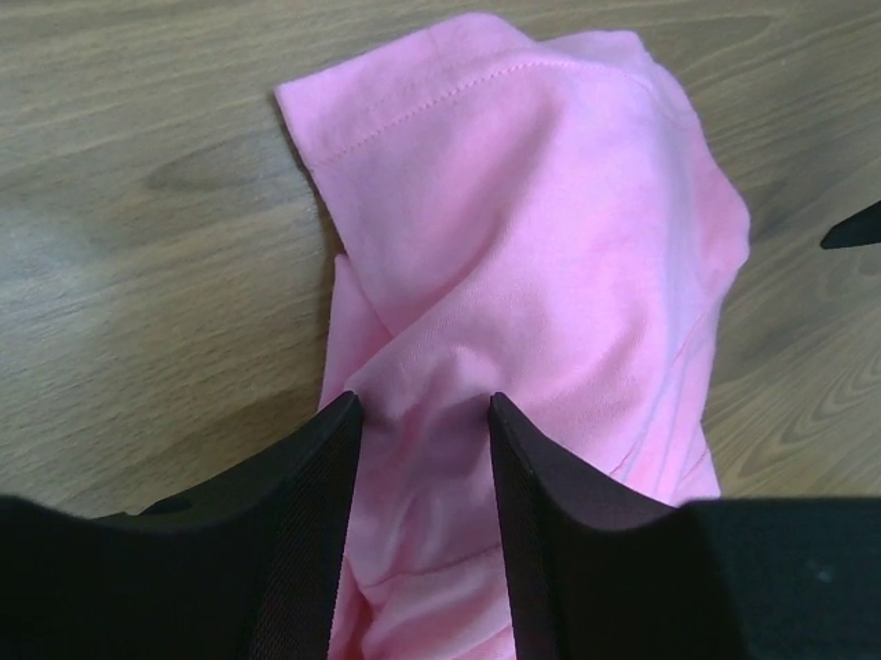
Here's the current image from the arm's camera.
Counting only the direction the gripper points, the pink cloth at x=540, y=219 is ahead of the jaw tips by 0.03 meters.
